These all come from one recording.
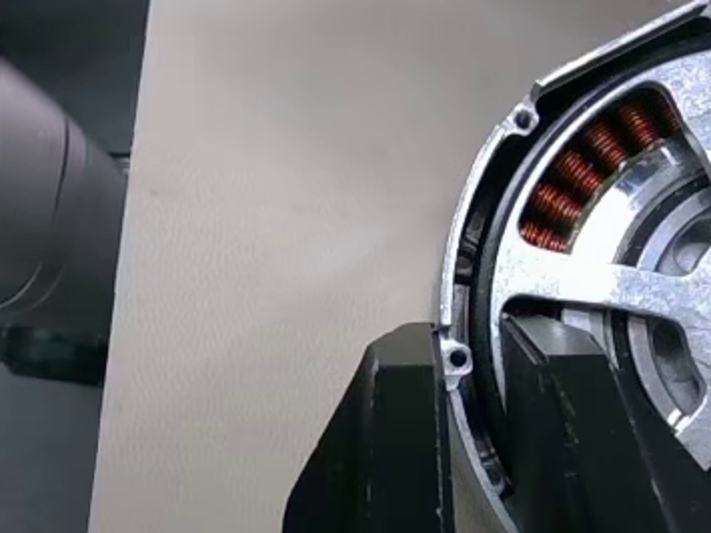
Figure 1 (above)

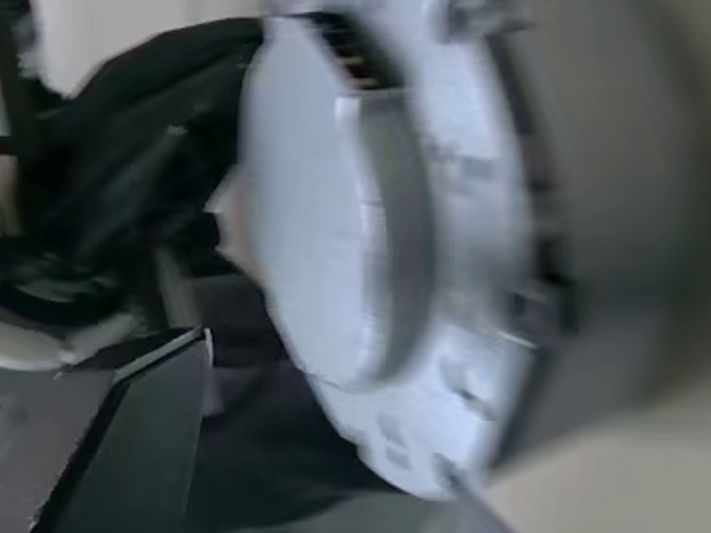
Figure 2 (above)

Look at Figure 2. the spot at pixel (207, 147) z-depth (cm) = 16.2
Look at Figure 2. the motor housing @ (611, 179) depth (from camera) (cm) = 9.4
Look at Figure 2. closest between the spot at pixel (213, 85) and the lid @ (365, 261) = lid @ (365, 261)
